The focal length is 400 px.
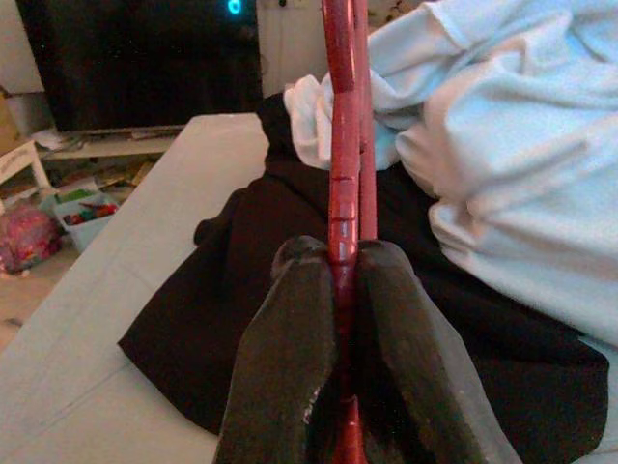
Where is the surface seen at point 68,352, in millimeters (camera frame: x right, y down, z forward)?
(-133, 66, 212)

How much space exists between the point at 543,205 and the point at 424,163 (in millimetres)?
85

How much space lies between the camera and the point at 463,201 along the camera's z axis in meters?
0.227

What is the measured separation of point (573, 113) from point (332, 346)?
21.3 centimetres

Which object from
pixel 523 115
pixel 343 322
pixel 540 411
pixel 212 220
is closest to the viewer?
pixel 343 322

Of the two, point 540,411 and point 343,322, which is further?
point 540,411

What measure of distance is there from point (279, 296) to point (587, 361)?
17.2 centimetres

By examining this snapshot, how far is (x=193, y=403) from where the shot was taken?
18.4cm

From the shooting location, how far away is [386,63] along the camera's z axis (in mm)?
271

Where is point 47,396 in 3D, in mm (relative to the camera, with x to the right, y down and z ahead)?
(-128, 81, 189)

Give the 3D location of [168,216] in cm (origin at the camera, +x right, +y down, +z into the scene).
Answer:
(-13.0, -1.3, 35.4)

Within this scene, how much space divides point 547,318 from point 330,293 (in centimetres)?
18.4

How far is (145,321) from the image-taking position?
8.69 inches

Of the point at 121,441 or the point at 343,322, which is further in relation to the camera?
the point at 121,441

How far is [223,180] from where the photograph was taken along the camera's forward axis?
0.430m

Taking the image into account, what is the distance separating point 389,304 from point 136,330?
0.192 m

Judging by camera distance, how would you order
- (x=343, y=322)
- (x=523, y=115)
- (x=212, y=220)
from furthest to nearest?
(x=212, y=220), (x=523, y=115), (x=343, y=322)

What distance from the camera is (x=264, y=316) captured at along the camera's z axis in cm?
6.6

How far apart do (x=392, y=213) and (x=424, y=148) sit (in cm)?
4.8

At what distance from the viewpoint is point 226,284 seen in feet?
0.772

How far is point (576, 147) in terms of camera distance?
0.187m

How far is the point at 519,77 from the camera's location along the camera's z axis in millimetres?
211

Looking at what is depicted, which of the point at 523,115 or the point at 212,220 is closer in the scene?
the point at 523,115
